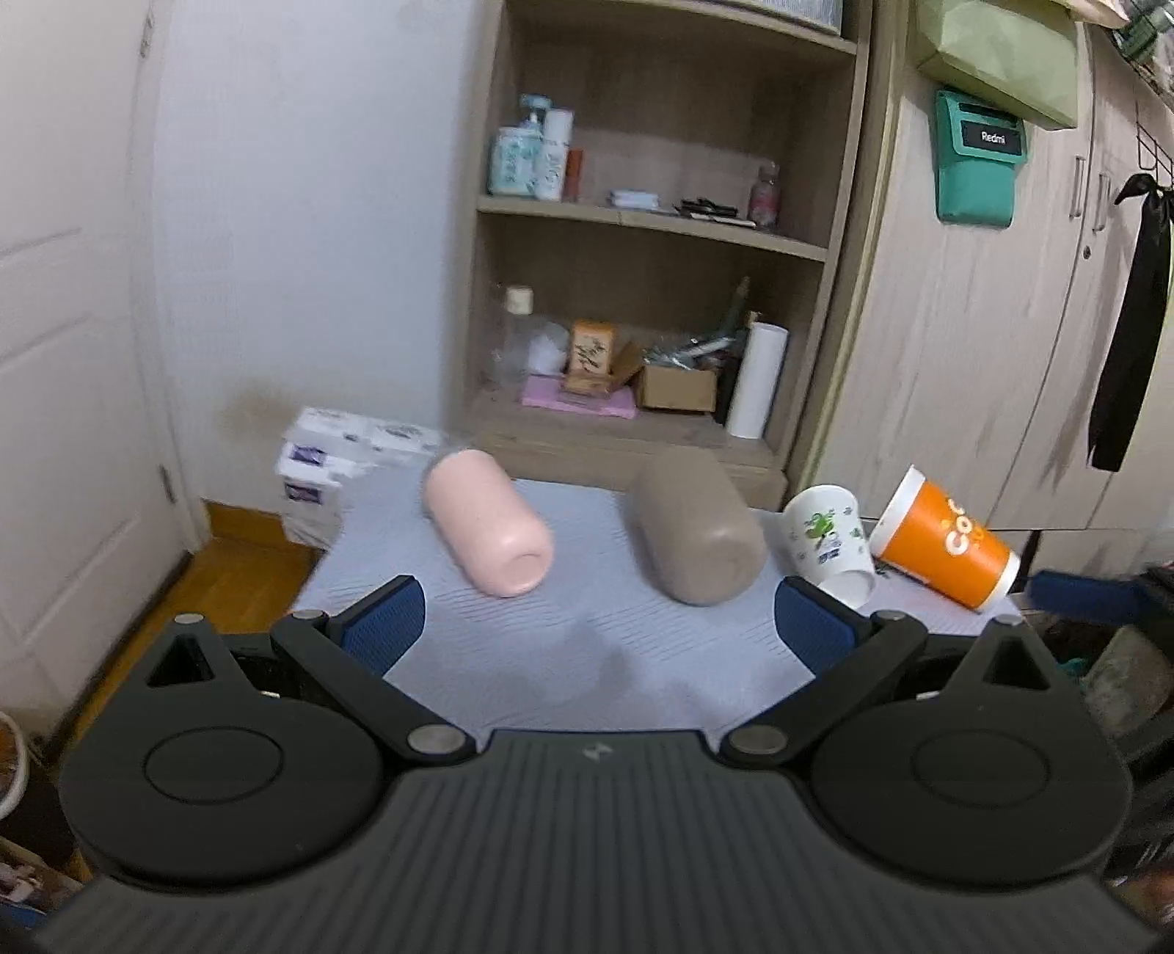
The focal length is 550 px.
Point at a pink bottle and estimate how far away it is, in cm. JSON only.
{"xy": [495, 534], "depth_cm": 32.2}
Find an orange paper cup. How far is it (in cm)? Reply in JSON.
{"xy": [923, 534], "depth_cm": 38.2}
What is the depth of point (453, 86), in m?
0.832
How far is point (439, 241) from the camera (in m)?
0.972
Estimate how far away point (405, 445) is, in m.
0.920
